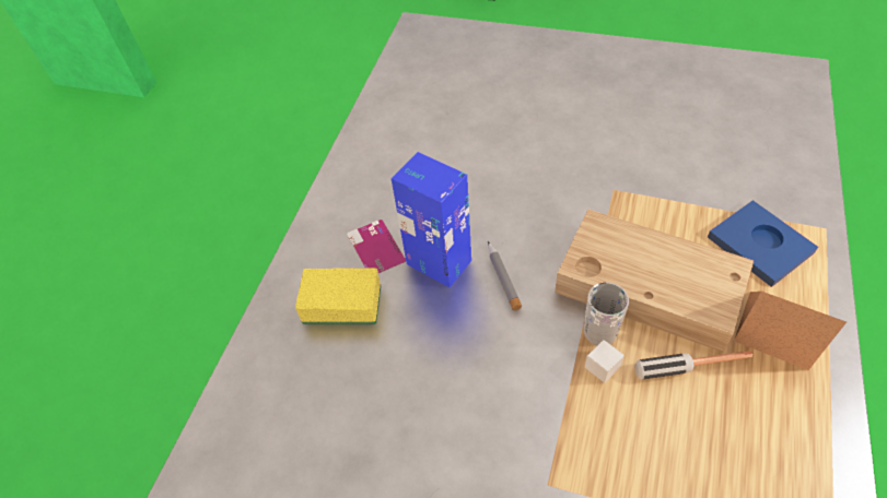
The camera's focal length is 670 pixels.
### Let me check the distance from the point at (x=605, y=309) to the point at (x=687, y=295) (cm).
9.8 cm.

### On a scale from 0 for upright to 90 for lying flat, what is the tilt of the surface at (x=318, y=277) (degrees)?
90°.

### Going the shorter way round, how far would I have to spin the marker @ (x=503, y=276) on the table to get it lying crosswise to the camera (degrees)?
73°.

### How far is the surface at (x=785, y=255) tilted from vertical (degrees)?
90°.

